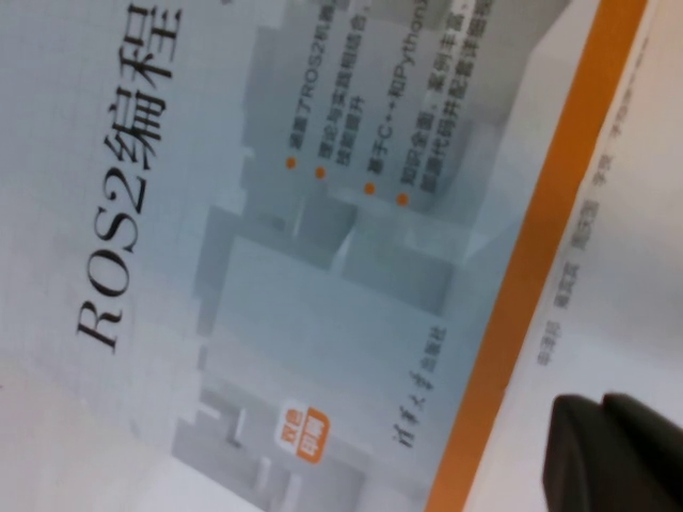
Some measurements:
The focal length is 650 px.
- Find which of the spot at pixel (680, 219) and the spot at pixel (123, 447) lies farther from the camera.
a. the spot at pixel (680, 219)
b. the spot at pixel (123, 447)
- b. the spot at pixel (123, 447)
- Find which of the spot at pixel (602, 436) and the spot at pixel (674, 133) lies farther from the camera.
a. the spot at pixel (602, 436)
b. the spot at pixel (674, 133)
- b. the spot at pixel (674, 133)
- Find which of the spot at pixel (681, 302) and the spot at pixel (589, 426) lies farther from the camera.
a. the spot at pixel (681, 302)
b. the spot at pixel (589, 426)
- a. the spot at pixel (681, 302)
